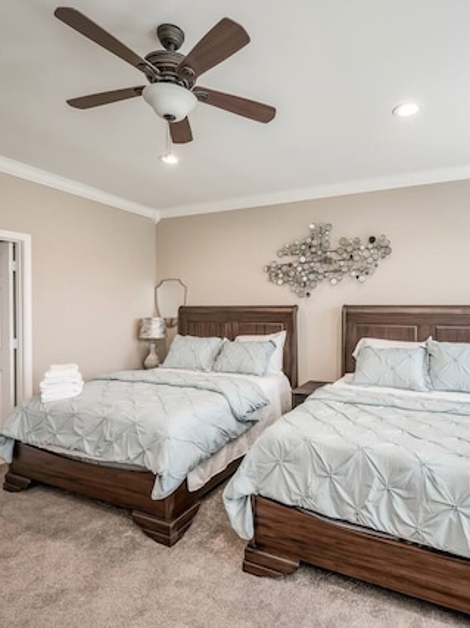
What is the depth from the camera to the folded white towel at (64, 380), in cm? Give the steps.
Edge pixels: (40, 382), (82, 378)
Real size across the line of sight ≈ 31.7 cm
Size in pixels = √((82 − 40)² + (382 − 378)²) = 42 px
Focal length ≈ 380 px
Distance = focal length × real size ÷ size in pixels = 380 × 31.7 ÷ 42 = 286.8 cm
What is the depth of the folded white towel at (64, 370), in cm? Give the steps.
Edge pixels: (44, 373), (80, 371)
Real size across the line of sight ≈ 27.1 cm
Size in pixels = √((80 − 44)² + (373 − 371)²) = 36 px
Distance = focal length × real size ÷ size in pixels = 380 × 27.1 ÷ 36 = 286.1 cm
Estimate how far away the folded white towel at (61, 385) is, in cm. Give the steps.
Edge pixels: (39, 386), (83, 385)
Real size across the line of sight ≈ 32.6 cm
Size in pixels = √((83 − 39)² + (386 − 385)²) = 44 px
Distance = focal length × real size ÷ size in pixels = 380 × 32.6 ÷ 44 = 281.5 cm
